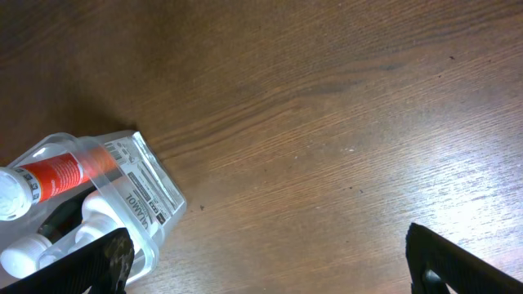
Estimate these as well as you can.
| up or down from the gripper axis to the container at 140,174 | Down |
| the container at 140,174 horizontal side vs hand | Left |
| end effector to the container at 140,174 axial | 145 millimeters |
